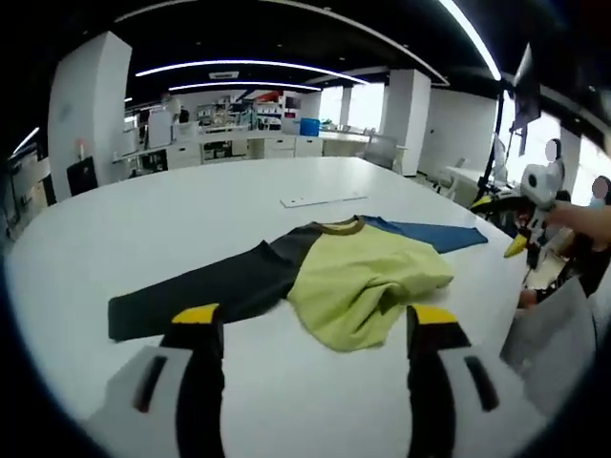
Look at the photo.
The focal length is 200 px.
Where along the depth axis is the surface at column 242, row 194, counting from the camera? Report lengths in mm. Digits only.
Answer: 594
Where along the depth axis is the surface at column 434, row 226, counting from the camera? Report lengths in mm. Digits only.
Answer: 521
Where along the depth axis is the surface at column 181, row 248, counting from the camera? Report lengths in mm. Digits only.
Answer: 336
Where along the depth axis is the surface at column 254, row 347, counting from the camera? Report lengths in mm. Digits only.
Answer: 200
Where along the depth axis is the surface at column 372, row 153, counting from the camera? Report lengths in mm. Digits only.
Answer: 2804
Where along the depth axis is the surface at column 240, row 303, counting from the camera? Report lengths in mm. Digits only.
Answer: 250
